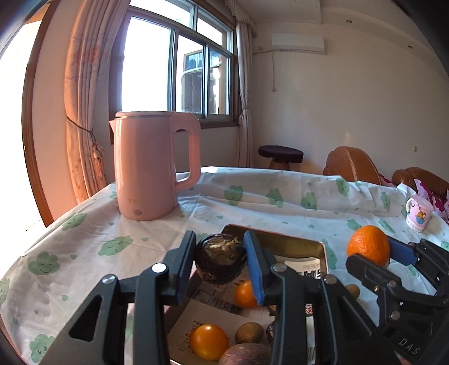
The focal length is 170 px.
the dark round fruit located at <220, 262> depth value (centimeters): 10.1
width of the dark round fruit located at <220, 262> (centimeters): 3.3
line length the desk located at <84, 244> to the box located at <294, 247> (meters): 0.353
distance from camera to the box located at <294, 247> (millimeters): 224
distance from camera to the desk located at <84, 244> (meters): 0.227
